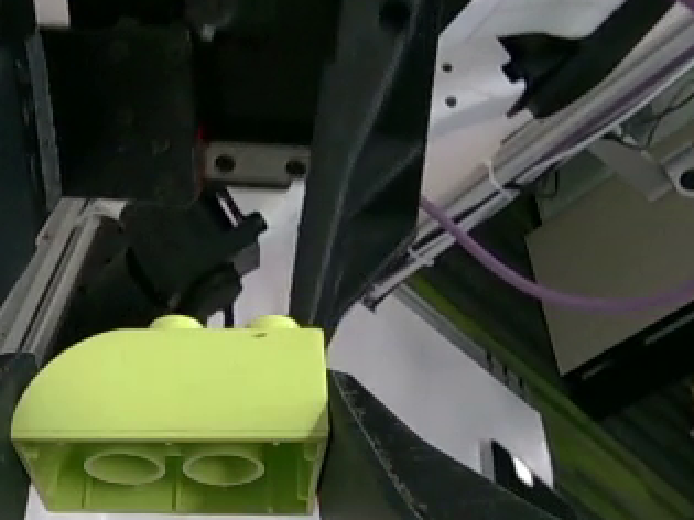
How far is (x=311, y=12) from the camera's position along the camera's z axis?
216 millimetres

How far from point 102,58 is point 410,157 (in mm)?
84

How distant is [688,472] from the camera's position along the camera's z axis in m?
4.21

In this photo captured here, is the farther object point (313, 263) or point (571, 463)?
point (571, 463)

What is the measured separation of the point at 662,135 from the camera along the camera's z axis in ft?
2.81

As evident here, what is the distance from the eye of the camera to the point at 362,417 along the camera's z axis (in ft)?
0.39

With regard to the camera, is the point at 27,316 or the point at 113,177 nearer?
the point at 113,177

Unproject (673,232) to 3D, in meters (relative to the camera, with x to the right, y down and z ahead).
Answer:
(1.288, -0.106, 3.715)

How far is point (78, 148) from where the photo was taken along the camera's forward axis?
0.23m

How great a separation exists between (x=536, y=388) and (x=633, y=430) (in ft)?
2.58

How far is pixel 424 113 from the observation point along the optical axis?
219 mm

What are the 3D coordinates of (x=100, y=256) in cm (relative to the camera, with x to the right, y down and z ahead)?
(-18.3, -0.3, 62.5)

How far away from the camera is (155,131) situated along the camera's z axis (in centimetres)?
23.2

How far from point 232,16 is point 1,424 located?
0.13m

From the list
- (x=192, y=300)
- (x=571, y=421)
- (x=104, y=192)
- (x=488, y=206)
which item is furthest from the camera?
(x=571, y=421)

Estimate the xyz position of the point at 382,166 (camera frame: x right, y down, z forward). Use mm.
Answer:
(8, -23, 219)

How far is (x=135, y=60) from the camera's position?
0.727ft

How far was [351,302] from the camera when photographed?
20.7cm

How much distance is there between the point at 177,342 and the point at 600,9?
1.412 ft

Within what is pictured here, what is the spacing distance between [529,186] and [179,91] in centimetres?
63.3

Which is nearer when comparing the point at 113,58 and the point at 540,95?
the point at 113,58

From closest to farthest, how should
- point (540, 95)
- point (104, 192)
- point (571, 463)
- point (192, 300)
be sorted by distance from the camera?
point (104, 192) → point (192, 300) → point (540, 95) → point (571, 463)

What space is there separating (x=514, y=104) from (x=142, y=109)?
37.3 centimetres
